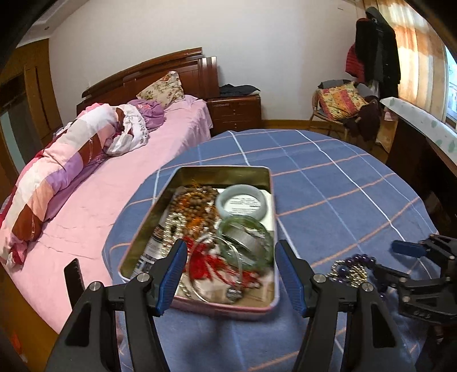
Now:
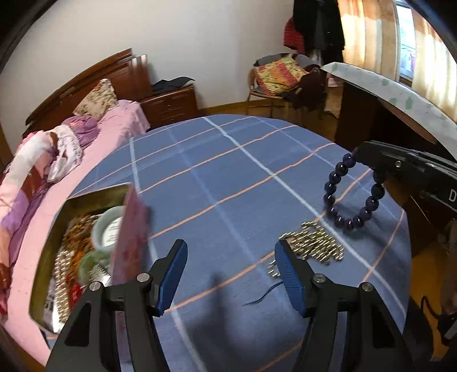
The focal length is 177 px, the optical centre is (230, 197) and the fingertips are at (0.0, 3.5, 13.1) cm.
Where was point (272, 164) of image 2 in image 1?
[358, 180]
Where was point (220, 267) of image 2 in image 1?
[336, 241]
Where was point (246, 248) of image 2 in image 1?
[351, 233]
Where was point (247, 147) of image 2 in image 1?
[338, 163]
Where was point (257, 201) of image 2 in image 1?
[352, 204]
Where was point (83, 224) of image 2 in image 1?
[202, 193]
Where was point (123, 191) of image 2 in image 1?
[251, 173]
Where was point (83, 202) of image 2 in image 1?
[198, 174]
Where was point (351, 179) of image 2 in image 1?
[407, 200]
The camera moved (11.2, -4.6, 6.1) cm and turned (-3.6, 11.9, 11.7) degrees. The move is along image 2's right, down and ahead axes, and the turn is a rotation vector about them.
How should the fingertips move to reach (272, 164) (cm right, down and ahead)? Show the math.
Same point in image 1: (358, 180)
Lens distortion: too large to triangulate
Estimated depth ≈ 25.5 cm
Right of the camera ≈ 6.3 cm
Down from the camera ≈ -4.9 cm
From the fingertips = (right, down, depth) - fingertips = (6.3, -4.9, 25.5) - (0.0, 3.5, 13.1) = (6.3, -8.4, 12.4) cm
Between the fingers? no
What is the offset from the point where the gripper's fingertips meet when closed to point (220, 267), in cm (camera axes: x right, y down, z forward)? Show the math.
Same point in image 1: (336, 241)
Lens distortion: too large to triangulate
Estimated depth ≈ 16.1 cm
Right of the camera ≈ -0.9 cm
Down from the camera ≈ 6.7 cm
From the fingertips = (right, down, depth) - fingertips = (-0.9, 6.7, 16.1) - (0.0, 3.5, 13.1) = (-0.9, 3.2, 3.0) cm
Between the fingers? no
